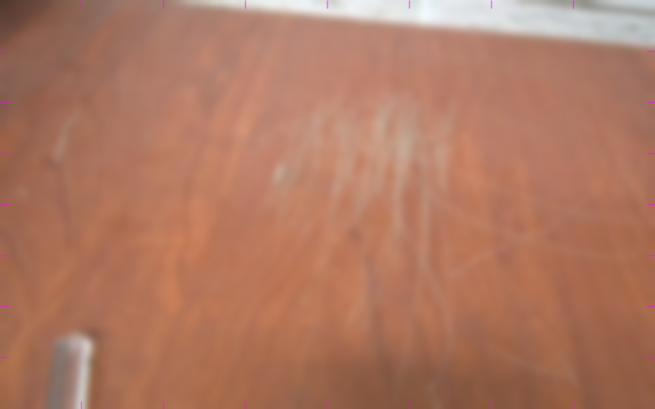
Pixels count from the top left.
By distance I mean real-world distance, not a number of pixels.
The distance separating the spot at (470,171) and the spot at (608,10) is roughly 29 cm.
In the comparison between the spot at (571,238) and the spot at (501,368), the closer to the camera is the spot at (501,368).
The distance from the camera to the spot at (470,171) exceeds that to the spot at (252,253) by 3 cm.
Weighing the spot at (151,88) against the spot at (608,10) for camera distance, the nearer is the spot at (151,88).
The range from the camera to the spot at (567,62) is 31 cm.
